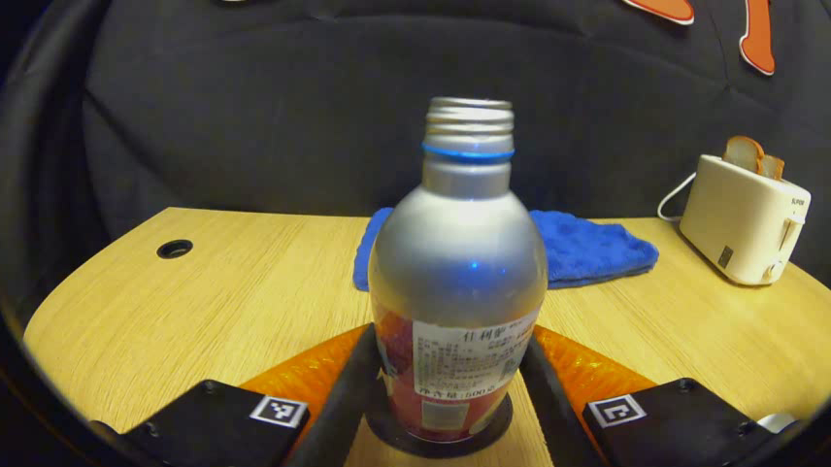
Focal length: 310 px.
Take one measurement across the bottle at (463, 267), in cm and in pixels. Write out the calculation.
Actual span ≈ 5.2 cm
Endpoints: (369, 277), (545, 259)
Span in the image = sqrt((545 - 369)^2 + (277 - 259)^2) = 177 px
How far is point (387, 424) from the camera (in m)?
0.126
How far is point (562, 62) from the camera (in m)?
0.325
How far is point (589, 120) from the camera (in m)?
0.364
